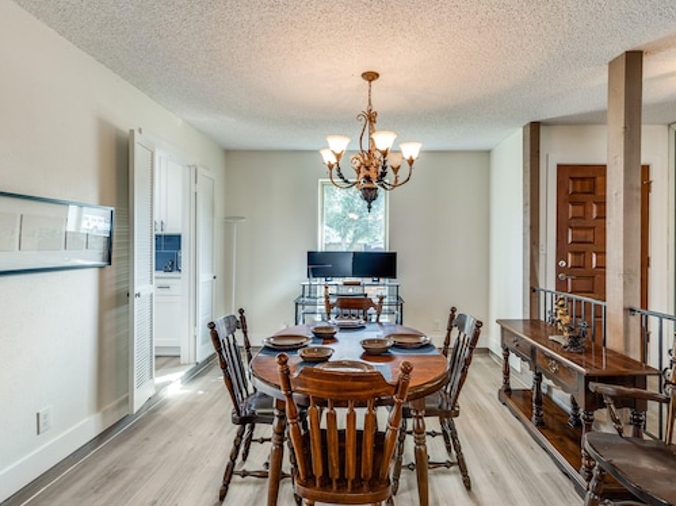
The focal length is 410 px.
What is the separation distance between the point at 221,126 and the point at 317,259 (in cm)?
186

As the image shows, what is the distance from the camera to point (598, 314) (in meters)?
3.98

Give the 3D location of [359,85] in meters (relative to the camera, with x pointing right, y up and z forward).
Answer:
(0.17, 1.28, 3.13)

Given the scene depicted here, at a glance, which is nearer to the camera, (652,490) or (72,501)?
(652,490)

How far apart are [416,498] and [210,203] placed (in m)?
3.80

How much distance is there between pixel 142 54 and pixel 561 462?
3.61m

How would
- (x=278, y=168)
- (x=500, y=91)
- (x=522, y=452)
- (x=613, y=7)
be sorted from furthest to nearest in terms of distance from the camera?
(x=278, y=168) → (x=500, y=91) → (x=522, y=452) → (x=613, y=7)

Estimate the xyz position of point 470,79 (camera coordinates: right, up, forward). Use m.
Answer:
(0.98, 1.28, 2.96)

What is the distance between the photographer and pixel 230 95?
135 inches

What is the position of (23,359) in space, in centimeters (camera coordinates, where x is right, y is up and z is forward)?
(-168, -57, 233)

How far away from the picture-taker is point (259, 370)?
2033mm

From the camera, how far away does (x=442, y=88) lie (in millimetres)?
3155

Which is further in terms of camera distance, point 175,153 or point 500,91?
point 175,153

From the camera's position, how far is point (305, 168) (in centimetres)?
535

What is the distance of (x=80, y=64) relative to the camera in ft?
8.96

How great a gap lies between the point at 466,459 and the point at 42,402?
8.24 ft

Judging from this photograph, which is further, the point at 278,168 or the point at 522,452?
the point at 278,168

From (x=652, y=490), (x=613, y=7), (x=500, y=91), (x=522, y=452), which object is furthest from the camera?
(x=500, y=91)

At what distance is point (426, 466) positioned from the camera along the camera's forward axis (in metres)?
1.89

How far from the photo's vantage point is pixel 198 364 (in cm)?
455

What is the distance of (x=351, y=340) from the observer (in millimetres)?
2600

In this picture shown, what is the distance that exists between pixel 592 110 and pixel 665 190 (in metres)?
1.27

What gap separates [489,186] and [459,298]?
1.49 meters
